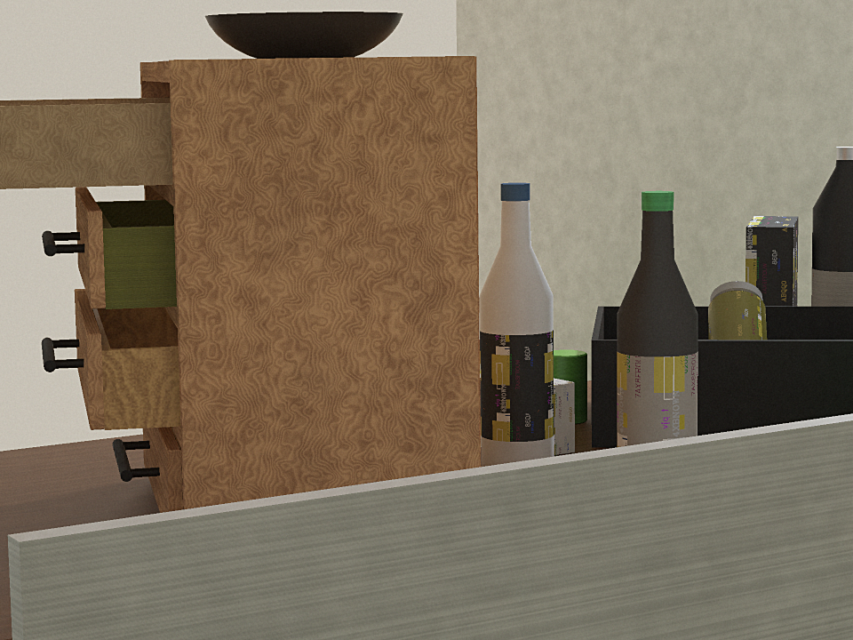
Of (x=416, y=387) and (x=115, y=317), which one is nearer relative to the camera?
(x=416, y=387)

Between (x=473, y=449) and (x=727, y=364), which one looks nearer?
(x=473, y=449)

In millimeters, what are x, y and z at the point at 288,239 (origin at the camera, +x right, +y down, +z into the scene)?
(-115, -67, 1575)

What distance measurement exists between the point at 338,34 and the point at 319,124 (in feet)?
0.417

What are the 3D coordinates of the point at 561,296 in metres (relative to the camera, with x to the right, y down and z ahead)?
(0.522, -0.091, 7.319)

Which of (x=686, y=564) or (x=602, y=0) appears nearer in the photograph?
(x=686, y=564)

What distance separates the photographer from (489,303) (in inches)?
75.60

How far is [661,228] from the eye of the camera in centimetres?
176.2

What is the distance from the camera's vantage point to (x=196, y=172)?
61.08 inches

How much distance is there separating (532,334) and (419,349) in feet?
1.063

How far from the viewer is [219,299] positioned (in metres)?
1.569

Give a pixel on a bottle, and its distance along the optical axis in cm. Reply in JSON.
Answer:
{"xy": [657, 339], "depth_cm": 175.3}

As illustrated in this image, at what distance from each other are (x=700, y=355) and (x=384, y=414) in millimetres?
565

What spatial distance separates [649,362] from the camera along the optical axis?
1757 millimetres

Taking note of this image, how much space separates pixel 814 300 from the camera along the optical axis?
2435mm

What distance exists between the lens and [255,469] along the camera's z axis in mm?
1593

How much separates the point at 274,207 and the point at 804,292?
5.044 m

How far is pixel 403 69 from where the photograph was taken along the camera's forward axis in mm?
1577
